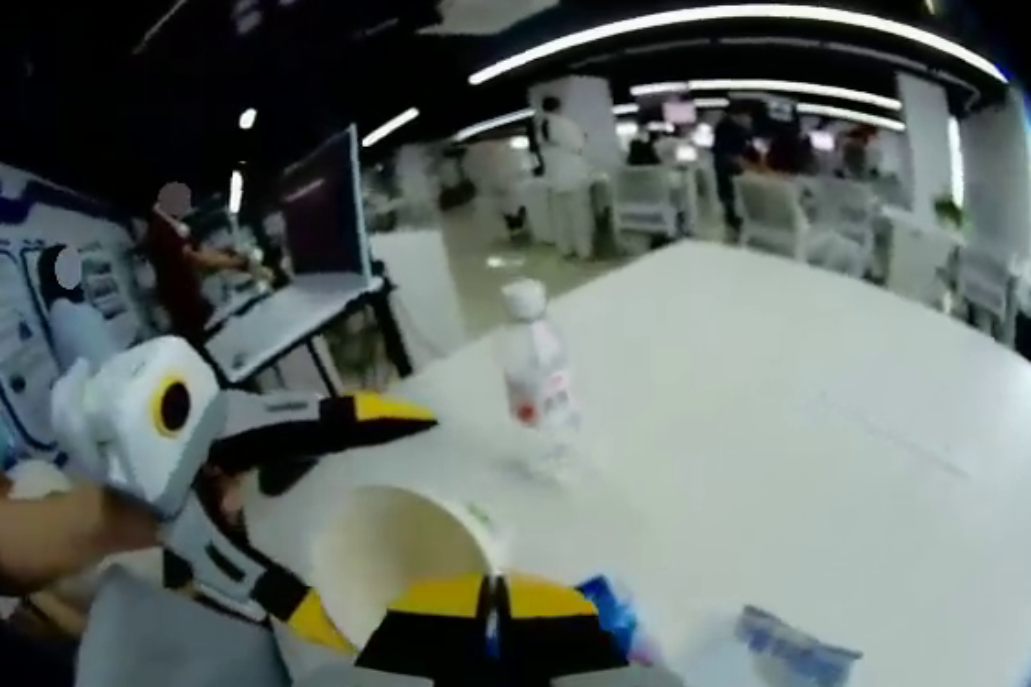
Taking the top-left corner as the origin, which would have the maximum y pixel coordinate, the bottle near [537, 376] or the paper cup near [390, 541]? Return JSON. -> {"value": "the paper cup"}
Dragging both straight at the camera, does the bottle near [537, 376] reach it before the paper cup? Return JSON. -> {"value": "no"}
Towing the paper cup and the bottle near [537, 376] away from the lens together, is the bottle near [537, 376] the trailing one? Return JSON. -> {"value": "no"}
